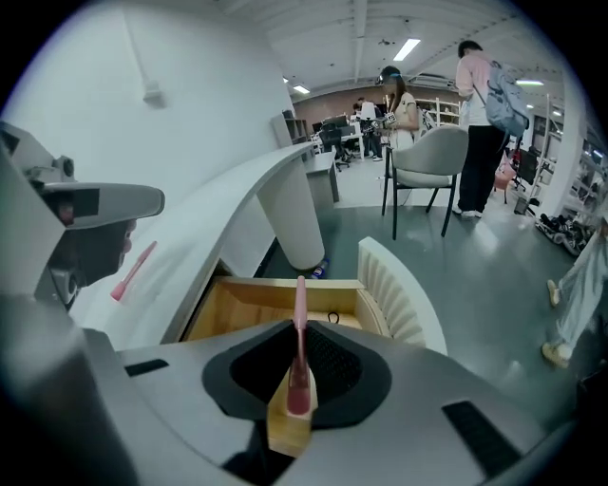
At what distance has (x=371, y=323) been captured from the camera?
0.15 meters

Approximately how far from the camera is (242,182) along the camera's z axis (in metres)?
0.27

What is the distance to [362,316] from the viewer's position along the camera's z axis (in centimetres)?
18.7

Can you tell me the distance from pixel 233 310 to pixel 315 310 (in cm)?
17.3

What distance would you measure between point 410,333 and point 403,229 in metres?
1.23

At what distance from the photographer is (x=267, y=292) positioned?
9.08 inches

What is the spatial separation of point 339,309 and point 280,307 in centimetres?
11.1

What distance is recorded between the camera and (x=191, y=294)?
92 millimetres

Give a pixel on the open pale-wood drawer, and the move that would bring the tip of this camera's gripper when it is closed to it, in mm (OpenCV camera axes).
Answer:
(238, 308), offset (-129, 77, 180)

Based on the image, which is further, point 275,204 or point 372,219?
point 372,219

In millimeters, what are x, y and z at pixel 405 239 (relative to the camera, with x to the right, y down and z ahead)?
(789, -73, 960)

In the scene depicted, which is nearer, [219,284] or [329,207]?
[219,284]

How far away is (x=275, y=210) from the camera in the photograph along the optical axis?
26.99 inches

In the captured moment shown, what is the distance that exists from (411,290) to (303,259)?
83.7 centimetres

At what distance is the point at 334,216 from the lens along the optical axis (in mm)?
1426

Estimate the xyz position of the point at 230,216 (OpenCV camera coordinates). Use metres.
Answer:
(-0.082, -0.037, 0.154)

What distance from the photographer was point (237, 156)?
32.84 inches

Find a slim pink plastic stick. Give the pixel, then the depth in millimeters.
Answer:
[299,302], 126 millimeters

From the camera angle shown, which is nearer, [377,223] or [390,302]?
[390,302]
